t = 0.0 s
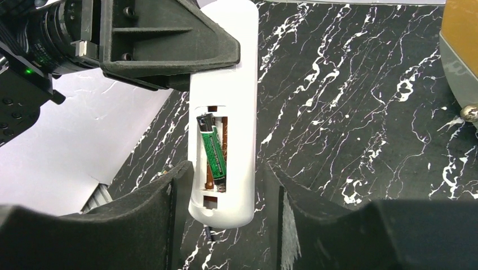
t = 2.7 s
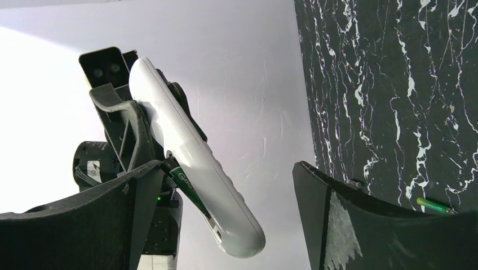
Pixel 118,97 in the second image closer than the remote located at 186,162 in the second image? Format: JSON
{"answer": false}
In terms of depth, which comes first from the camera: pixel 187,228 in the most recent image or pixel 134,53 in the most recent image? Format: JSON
{"answer": "pixel 134,53 in the most recent image"}
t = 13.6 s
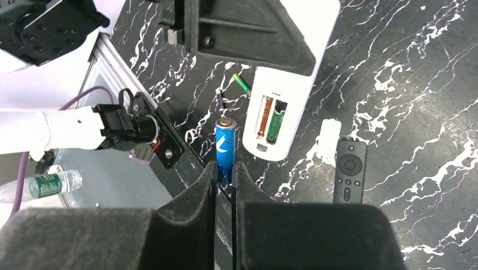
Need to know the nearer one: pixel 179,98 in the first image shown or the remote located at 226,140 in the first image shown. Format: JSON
{"answer": "remote located at 226,140 in the first image shown"}
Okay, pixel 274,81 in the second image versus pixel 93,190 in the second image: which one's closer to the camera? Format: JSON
{"answer": "pixel 93,190 in the second image"}
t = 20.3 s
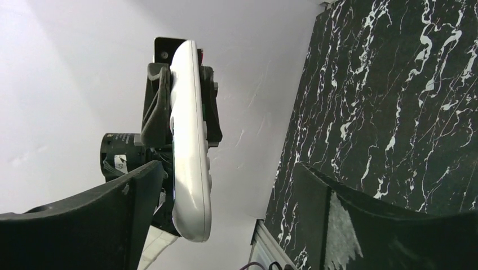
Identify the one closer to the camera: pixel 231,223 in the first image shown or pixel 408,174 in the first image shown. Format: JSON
{"answer": "pixel 231,223 in the first image shown"}
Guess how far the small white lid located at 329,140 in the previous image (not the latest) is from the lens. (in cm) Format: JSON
{"answer_cm": 37.2}
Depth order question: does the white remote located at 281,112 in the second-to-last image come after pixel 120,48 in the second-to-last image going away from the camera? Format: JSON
{"answer": false}
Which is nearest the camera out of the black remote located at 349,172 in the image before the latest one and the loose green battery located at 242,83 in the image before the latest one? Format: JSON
{"answer": "black remote"}
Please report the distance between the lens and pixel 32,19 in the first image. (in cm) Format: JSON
{"answer_cm": 19.4}
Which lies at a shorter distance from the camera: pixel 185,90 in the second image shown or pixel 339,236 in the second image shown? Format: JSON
{"answer": "pixel 339,236 in the second image shown"}
